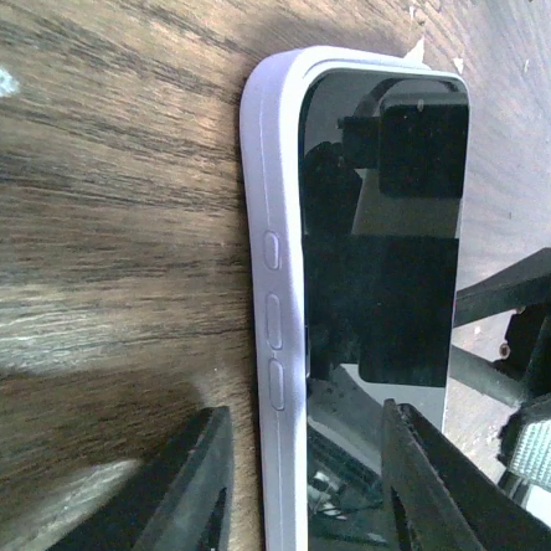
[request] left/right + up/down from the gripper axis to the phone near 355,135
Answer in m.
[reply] right by 0.010; up by 0.053
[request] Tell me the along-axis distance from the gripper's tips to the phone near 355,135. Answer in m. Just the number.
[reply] 0.025
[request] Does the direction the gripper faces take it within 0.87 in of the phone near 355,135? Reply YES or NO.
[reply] NO
